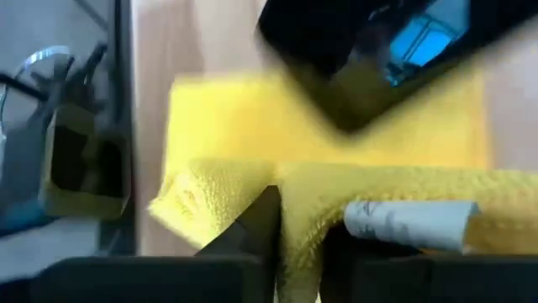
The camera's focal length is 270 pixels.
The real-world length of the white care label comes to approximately 1.0 inches.
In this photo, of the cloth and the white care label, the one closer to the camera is the white care label.
